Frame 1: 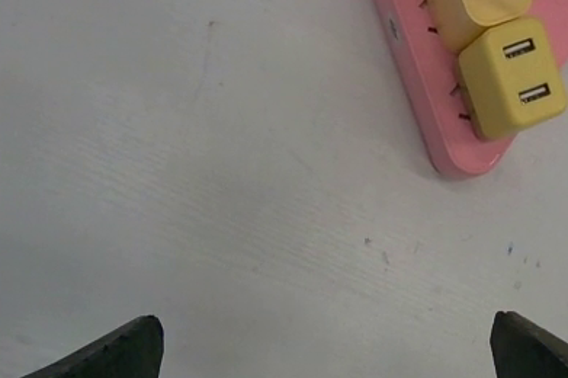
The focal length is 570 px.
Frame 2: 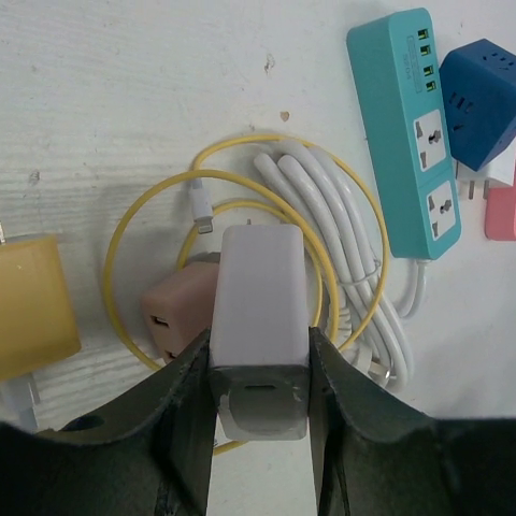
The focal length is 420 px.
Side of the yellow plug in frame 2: left.
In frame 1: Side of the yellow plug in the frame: right.
